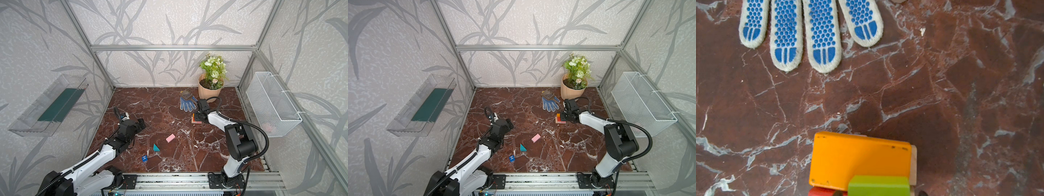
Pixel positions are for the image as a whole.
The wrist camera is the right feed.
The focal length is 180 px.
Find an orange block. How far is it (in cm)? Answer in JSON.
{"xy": [858, 158], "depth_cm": 10.4}
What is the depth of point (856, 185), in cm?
8.8
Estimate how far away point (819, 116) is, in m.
0.154
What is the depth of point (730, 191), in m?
0.155
